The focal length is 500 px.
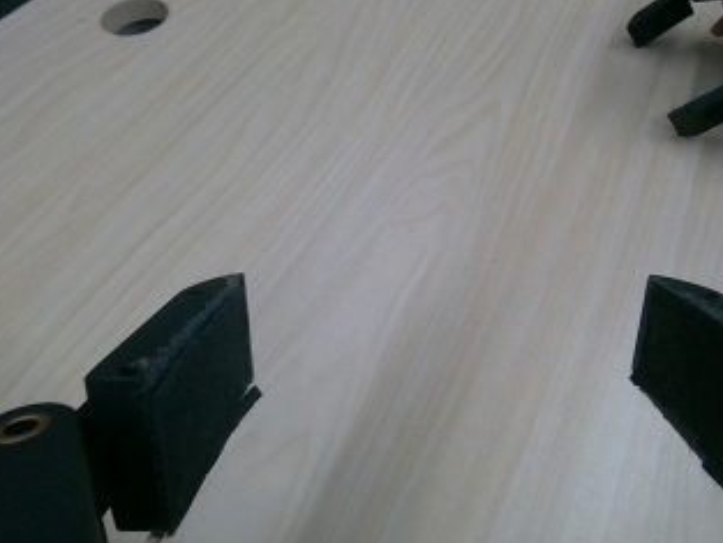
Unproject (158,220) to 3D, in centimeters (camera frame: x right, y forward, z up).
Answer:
(-11.3, 29.0, 2.9)

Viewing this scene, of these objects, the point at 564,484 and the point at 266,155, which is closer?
the point at 564,484

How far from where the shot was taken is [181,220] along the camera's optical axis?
0.950ft

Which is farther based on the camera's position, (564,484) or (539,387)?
(539,387)

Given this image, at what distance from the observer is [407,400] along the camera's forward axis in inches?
9.08

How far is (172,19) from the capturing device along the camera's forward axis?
1.277 feet

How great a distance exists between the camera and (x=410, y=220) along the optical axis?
11.11 inches

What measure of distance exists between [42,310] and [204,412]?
23.1 cm

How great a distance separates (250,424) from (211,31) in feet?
0.970

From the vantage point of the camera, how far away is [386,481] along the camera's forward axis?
213 millimetres

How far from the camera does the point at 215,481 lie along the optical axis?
0.713 ft

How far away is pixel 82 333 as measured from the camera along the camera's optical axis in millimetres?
256

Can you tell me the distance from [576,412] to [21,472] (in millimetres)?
219

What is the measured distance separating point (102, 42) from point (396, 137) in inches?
9.16

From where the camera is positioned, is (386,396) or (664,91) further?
(664,91)

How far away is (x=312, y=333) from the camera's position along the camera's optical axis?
9.84 inches

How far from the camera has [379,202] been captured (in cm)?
29.0

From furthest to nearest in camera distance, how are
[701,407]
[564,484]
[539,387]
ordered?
[539,387] → [564,484] → [701,407]

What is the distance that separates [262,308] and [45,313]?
10.9 centimetres

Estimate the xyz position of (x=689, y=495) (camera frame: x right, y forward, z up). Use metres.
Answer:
(0.140, 0.203, -0.096)

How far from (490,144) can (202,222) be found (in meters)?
0.179

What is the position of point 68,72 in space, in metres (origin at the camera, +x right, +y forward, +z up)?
(-0.202, 0.361, 0.138)

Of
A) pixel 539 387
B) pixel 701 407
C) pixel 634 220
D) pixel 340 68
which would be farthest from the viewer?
pixel 340 68
